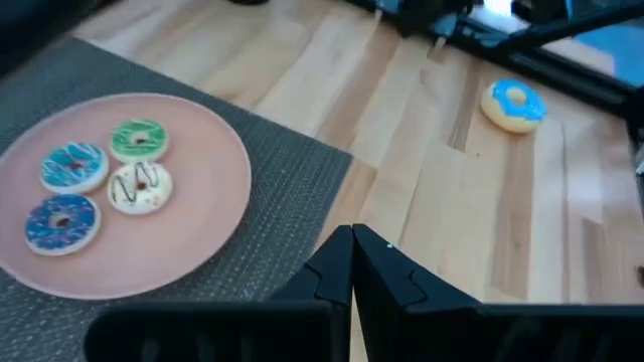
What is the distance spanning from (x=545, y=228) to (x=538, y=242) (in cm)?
2.5

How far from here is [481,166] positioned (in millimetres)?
391

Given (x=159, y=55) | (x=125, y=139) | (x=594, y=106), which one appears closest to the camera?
(x=125, y=139)

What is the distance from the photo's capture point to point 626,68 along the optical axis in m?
0.56

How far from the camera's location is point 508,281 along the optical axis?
0.32 meters

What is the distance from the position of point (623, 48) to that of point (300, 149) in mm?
678

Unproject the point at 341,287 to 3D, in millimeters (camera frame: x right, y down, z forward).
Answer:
(3, 20, 65)

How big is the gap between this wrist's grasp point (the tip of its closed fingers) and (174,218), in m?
0.22

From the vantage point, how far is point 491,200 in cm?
36.6

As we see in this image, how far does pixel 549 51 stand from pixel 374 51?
0.991 ft

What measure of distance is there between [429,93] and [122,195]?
38.3 cm

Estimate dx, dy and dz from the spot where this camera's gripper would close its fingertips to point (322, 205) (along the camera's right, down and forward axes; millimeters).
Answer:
(-12, 1, 212)

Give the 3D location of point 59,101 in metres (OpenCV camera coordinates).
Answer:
(-0.269, -0.085, 0.327)

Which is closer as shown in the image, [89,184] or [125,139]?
[89,184]

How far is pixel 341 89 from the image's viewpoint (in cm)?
41.7

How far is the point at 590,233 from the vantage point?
1.207ft

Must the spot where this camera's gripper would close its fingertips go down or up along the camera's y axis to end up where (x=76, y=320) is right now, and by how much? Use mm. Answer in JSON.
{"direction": "down", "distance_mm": 78}

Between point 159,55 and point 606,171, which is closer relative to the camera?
point 159,55

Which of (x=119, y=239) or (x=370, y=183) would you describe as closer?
(x=119, y=239)

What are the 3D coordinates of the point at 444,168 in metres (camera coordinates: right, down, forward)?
(0.139, -0.019, 0.378)

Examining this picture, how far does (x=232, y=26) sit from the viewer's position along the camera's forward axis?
1.462 ft

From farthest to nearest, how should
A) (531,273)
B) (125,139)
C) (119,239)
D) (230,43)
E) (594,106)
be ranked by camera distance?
(594,106), (230,43), (531,273), (125,139), (119,239)

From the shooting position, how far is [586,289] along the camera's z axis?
1.075ft

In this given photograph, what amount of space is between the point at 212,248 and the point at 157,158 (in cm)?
10.8

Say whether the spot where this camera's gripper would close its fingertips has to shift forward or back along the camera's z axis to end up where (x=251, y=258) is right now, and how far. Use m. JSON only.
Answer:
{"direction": "forward", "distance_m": 0.170}

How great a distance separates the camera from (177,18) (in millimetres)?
432

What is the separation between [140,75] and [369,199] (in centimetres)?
29.1
